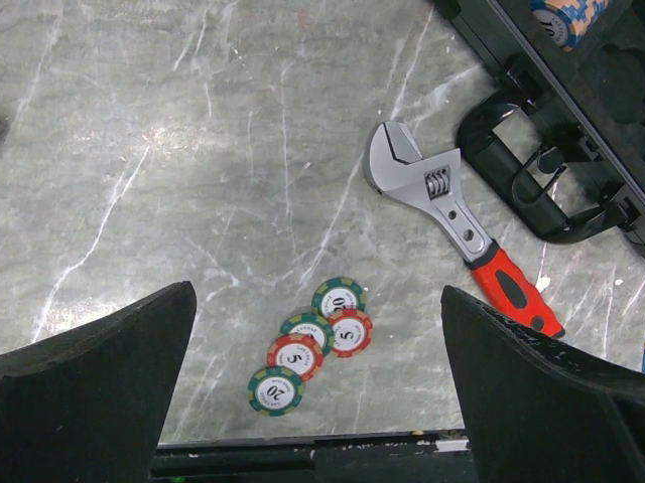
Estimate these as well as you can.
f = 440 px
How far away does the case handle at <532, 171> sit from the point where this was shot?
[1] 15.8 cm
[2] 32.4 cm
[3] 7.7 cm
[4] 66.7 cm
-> 2
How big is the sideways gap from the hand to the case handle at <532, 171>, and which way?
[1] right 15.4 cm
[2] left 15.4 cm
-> 1
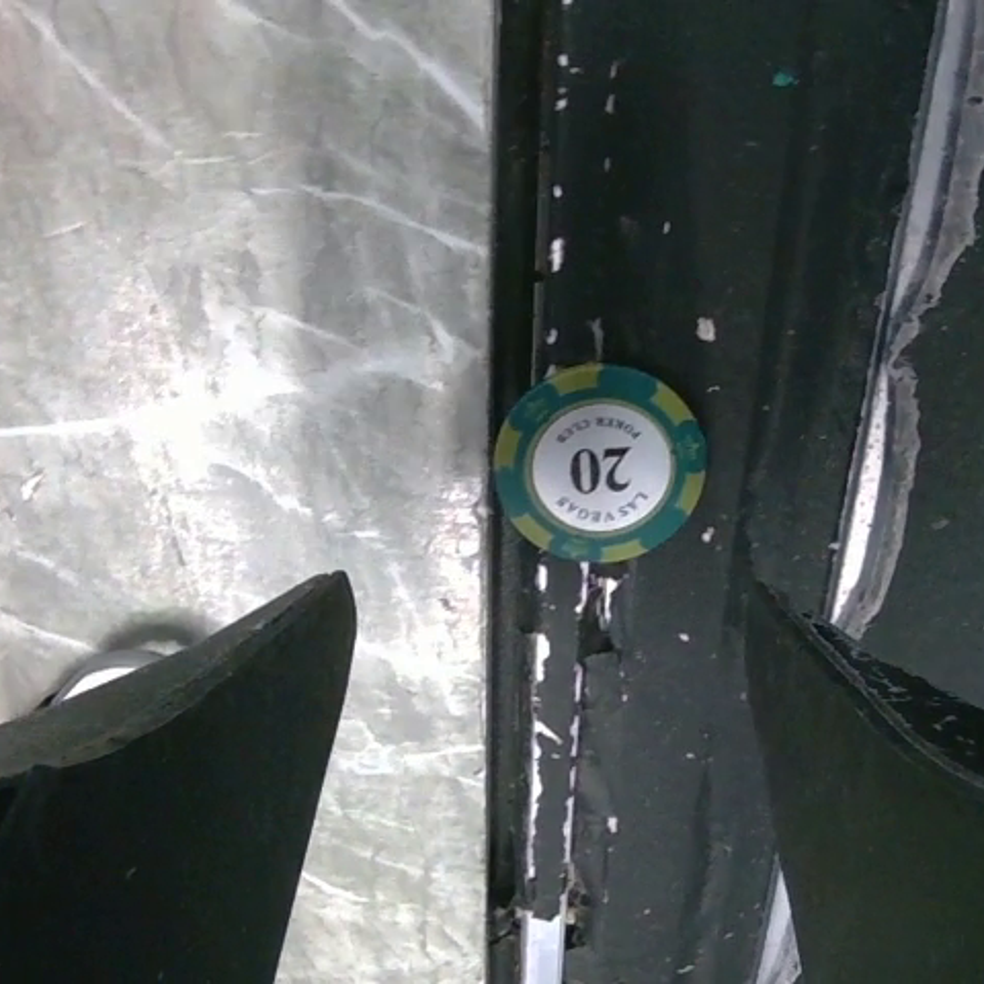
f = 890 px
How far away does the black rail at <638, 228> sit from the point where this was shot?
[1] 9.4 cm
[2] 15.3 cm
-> 2
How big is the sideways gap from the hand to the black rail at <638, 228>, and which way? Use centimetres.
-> right 1.5 cm
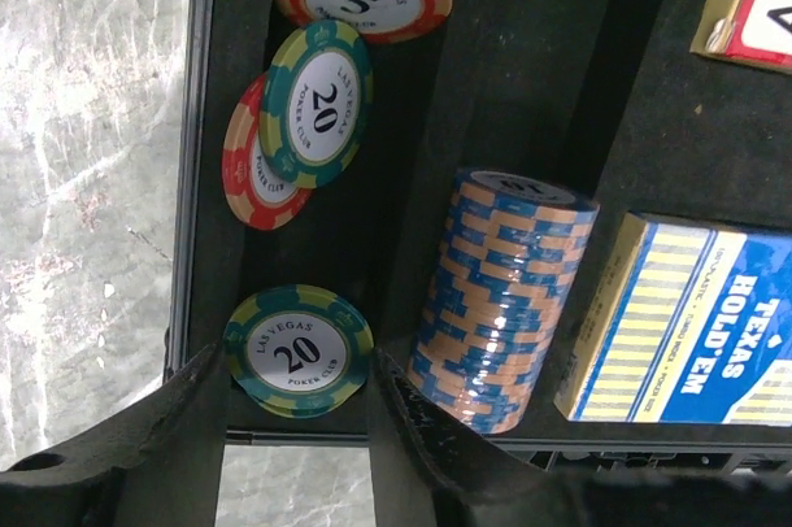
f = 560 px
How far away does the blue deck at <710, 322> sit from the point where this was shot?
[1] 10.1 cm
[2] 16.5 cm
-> 2
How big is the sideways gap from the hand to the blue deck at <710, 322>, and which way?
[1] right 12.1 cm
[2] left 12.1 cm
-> 1
